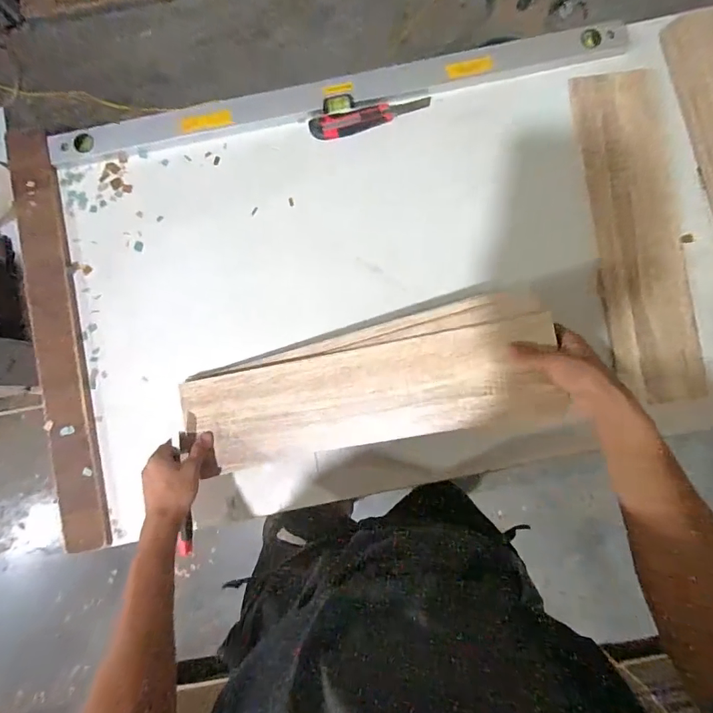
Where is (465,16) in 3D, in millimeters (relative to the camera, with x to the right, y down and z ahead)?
(401, -1245, 1619)

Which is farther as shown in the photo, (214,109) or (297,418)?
(214,109)

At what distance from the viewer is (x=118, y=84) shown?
6.184ft

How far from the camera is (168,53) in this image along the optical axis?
1.882 m

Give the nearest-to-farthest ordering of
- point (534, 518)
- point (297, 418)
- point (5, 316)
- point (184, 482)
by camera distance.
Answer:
point (184, 482) → point (297, 418) → point (5, 316) → point (534, 518)

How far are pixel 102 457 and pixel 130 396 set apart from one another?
107 millimetres

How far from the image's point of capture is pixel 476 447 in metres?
0.718

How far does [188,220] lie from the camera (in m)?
0.765

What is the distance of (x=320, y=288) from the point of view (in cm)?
76.6

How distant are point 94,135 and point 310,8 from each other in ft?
4.769

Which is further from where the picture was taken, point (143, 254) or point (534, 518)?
point (534, 518)

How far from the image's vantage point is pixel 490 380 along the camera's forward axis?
60.2 cm

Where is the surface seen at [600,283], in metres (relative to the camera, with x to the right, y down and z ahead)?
(0.396, -0.118, 0.716)

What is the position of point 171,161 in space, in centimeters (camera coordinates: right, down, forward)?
(-32.3, -34.1, 77.1)

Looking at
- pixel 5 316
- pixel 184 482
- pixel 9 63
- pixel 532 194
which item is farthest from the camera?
pixel 9 63

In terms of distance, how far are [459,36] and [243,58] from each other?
0.935 meters

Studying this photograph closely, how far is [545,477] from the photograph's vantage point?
1.514 metres

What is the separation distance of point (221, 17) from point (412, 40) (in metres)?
0.805

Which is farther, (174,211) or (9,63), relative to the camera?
(9,63)

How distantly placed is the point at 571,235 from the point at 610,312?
0.455 ft

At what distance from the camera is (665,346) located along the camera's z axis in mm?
714

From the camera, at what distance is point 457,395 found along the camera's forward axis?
613 millimetres

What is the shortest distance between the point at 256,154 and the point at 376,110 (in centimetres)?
22.0
